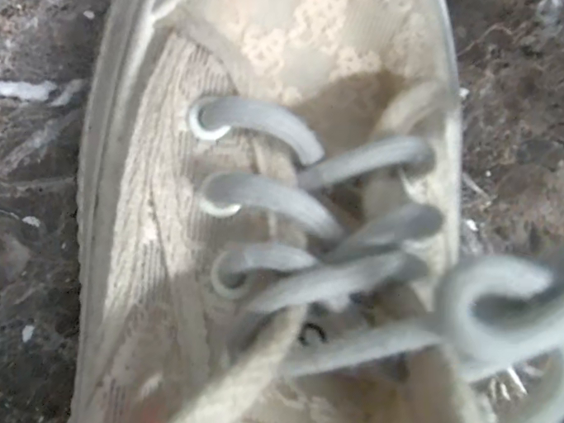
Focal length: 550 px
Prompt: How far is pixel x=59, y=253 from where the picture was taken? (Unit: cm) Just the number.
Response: 14.6

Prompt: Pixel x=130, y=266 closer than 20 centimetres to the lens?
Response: Yes.

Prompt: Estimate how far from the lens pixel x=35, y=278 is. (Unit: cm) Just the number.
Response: 14.1

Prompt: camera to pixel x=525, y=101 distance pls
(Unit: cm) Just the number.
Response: 23.7

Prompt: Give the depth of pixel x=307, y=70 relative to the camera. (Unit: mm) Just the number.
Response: 144

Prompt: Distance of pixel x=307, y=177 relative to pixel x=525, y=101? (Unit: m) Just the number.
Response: 0.143

